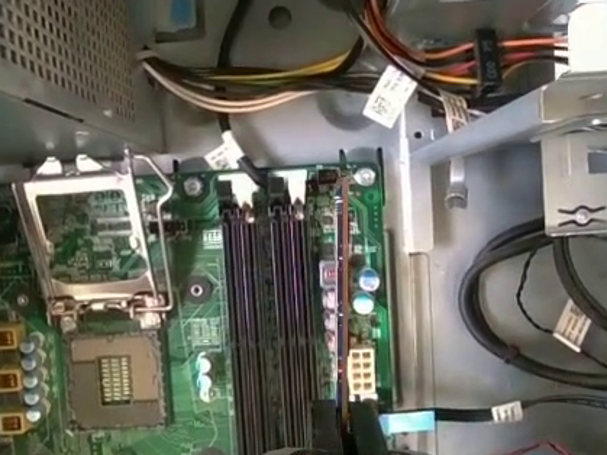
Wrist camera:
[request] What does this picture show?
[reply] It shows the inside of a computer case from above, with a green circuit board, long dark memory slots, a metal socket frame and bundles of cables, and a thin stick of memory held over the board by a dark gripper.
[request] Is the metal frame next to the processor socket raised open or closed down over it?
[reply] It is raised open.
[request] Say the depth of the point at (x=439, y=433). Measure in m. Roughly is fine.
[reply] 0.26
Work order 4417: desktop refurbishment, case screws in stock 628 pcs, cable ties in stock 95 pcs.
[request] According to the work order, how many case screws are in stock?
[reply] 628 pcs
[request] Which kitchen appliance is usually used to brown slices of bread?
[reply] A toaster
